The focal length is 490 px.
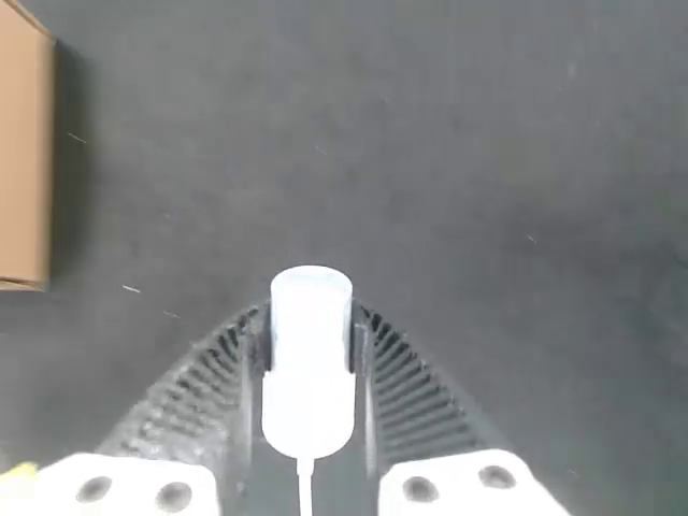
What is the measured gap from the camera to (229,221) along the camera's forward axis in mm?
269

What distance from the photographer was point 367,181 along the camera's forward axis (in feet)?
0.869

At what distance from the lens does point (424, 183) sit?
0.262 metres

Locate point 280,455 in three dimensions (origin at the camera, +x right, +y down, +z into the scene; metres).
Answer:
(-0.029, 0.105, 0.252)

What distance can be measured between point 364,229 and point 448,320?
0.065 m

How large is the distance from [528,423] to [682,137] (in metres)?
0.169

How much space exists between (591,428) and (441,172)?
0.490 ft

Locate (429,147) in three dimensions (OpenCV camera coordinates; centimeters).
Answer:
(5.0, -5.7, 26.4)

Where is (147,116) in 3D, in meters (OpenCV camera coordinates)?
(-0.108, -0.078, 0.280)

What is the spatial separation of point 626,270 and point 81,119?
310mm

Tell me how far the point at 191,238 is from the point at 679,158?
262 mm

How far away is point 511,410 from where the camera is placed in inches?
9.69

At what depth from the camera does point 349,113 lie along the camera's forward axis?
0.270 metres

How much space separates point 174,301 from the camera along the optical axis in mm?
266

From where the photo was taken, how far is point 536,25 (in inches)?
10.53

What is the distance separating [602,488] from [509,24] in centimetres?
24.6

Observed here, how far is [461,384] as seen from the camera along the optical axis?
0.249m

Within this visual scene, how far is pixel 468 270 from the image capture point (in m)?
0.256
